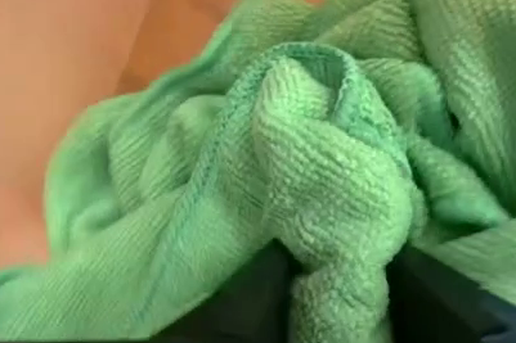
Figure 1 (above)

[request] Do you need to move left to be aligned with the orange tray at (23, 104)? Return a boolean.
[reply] true
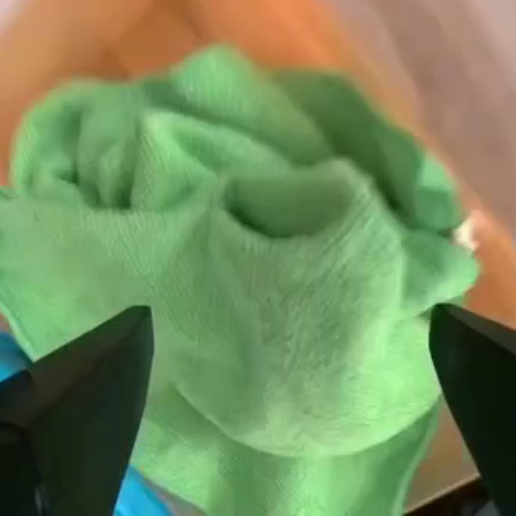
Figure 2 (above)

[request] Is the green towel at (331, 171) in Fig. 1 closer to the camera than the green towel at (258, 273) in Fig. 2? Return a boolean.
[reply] true
